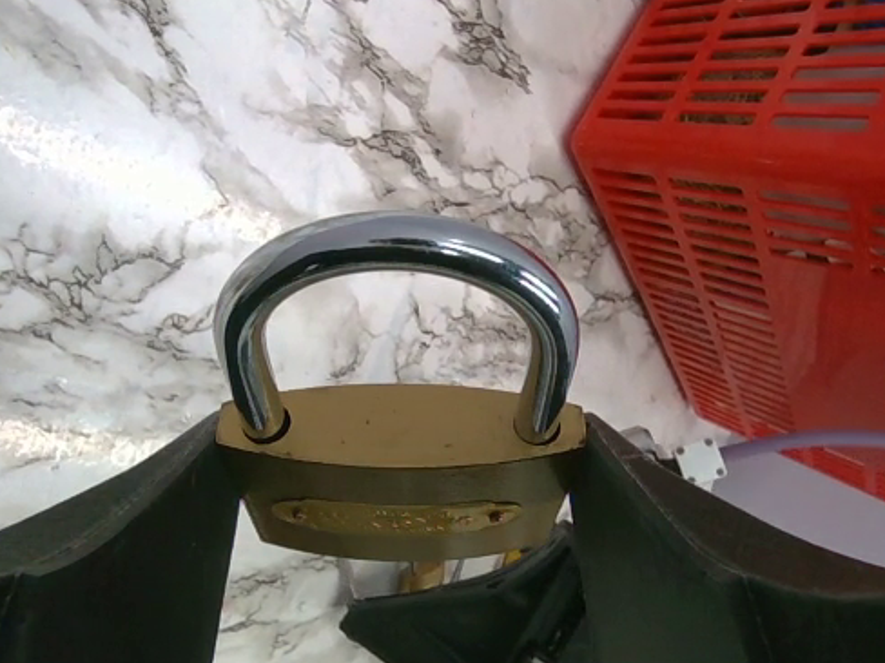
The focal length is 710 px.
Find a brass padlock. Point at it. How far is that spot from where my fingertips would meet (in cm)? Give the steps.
Where the fingertips would meet: at (407, 426), depth ≈ 14.9 cm
Brass padlock: at (358, 471), depth ≈ 12.4 cm
Forward = object depth − fingertip depth = 12.4 − 14.9 = -2.5 cm
Right of the fingertips ≈ -0.8 cm
Down from the fingertips ≈ 0.5 cm
Distance = √(forward² + right² + down²) = √((-2.5)² + (-0.8)² + 0.5²) = 2.7 cm
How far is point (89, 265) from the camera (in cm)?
23.1
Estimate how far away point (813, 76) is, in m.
0.332
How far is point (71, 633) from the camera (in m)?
0.074
